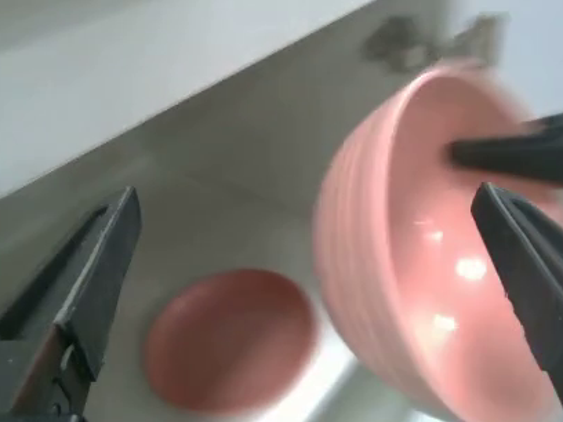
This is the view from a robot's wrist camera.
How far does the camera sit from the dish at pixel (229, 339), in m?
0.444
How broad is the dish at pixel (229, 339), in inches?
6.7
